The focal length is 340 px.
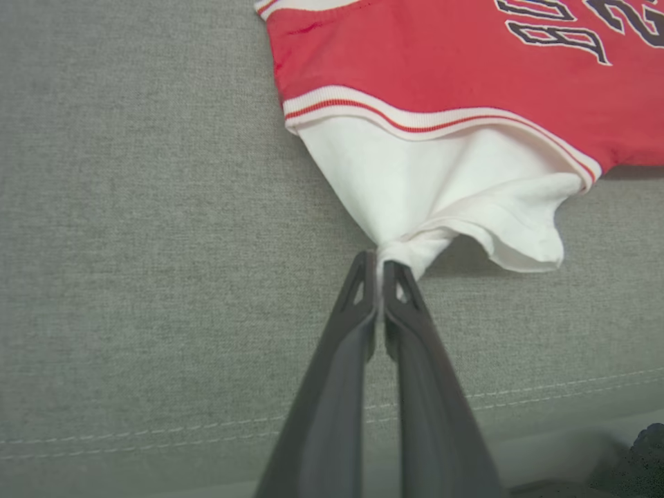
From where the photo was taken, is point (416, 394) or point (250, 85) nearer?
point (416, 394)

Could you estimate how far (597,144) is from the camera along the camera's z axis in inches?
6.56

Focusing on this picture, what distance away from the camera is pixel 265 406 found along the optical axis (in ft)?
0.461

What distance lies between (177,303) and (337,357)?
9.9 cm

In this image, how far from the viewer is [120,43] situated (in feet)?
0.564

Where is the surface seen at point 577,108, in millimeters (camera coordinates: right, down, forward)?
(143, -82, 177)

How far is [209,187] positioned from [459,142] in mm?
119

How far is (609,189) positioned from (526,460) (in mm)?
150

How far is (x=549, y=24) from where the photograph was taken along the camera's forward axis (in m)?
0.198

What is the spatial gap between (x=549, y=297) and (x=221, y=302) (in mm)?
154

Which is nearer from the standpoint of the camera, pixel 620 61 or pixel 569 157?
pixel 569 157

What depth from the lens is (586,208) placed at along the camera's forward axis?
0.556ft

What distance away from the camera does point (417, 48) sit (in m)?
0.176

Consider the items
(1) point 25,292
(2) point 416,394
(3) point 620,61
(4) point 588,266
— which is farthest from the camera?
(3) point 620,61

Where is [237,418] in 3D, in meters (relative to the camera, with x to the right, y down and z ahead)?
(-0.037, 0.067, 0.139)

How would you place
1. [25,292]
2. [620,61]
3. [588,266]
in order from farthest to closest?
[620,61] > [588,266] > [25,292]

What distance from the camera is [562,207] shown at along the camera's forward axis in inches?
6.63

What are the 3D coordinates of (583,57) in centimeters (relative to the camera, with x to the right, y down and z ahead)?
(16.1, -12.4, 19.2)

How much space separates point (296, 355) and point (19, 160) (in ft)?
0.479

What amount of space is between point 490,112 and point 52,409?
0.225 m

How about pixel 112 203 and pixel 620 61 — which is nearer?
pixel 112 203

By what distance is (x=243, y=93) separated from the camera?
0.168 m

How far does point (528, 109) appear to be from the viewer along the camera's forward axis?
17.0 cm
